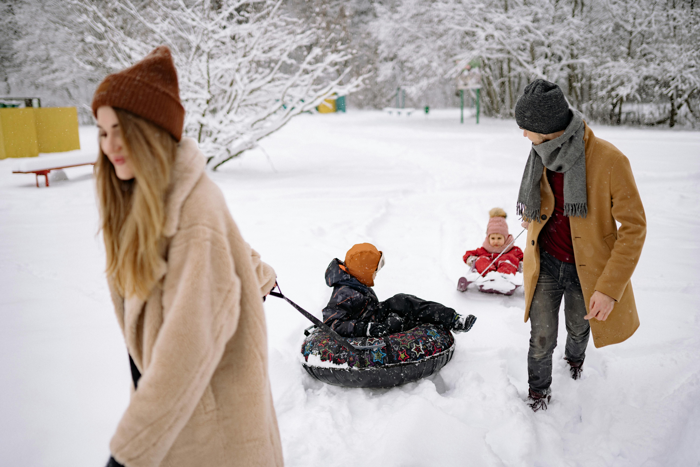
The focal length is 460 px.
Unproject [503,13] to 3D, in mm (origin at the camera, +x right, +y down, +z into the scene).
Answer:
(6552, -9386, 19703)

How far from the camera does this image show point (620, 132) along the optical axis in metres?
16.2

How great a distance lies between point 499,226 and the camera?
4.95 metres

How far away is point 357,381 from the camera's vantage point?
304cm

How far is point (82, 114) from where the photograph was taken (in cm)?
2859

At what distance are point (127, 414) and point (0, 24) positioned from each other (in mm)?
29830

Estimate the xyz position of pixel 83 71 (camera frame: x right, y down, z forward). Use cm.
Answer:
(-1307, -793, 2264)

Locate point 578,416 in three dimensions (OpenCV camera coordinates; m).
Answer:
(1.38, 1.11, 2.80)

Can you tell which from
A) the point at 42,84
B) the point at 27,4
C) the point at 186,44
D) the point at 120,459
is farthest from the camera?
the point at 42,84

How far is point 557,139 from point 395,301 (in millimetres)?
1741

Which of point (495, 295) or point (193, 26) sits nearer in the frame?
point (495, 295)

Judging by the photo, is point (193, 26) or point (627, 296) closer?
point (627, 296)

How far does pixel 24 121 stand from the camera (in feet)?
45.9

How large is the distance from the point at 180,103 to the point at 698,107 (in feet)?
70.5

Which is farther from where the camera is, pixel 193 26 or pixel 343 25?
pixel 343 25

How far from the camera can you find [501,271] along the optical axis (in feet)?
15.5

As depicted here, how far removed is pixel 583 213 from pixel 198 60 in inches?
441

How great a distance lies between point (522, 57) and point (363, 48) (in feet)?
62.9

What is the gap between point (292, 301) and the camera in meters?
3.39

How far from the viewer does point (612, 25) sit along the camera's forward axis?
59.3 ft

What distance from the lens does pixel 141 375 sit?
148 cm

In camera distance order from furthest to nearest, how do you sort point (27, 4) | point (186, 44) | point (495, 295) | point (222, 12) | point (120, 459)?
point (27, 4)
point (186, 44)
point (222, 12)
point (495, 295)
point (120, 459)

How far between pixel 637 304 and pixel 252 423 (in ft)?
13.4
